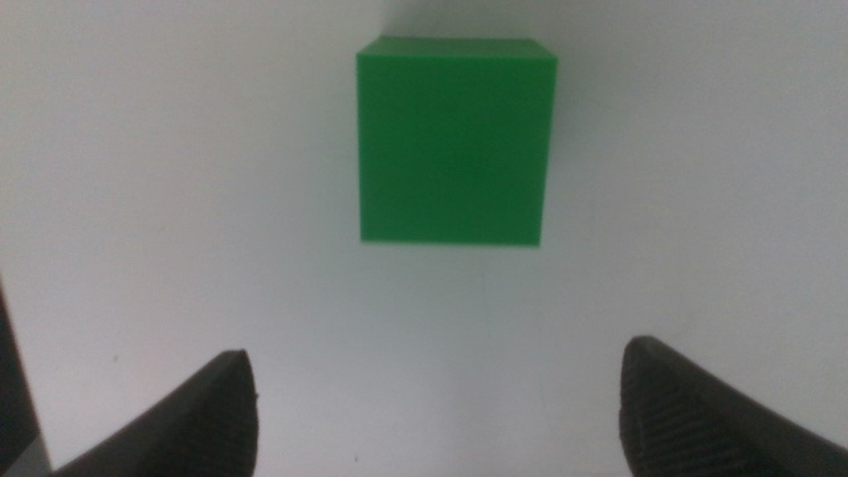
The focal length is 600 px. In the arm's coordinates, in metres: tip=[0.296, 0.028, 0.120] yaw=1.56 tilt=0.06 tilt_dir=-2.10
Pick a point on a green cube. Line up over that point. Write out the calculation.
Green cube: pixel (455, 143)
Spot straight below the gripper: (451, 223)
Offset right in the image ≈ 0.003 m
Offset up in the image ≈ 0.039 m
Image right, in the arm's axes = (cos(yaw), sin(yaw)) = (cos(1.56), sin(1.56)) = (0.011, 1.000)
Image up, in the arm's axes = (-sin(yaw), cos(yaw)) = (-1.000, 0.011)
Move = offset right * image right + offset up * image up = 0.003 * (0.011, 1.000) + 0.039 * (-1.000, 0.011) = (-0.039, 0.003) m
New position = tip + move = (0.296, 0.028) + (-0.039, 0.003) = (0.257, 0.031) m
Length of the move = sqrt((-0.039)^2 + 0.003^2) = 0.039 m
Lined up before the move (within 0.02 m)? 0.039 >= 0.02, so no
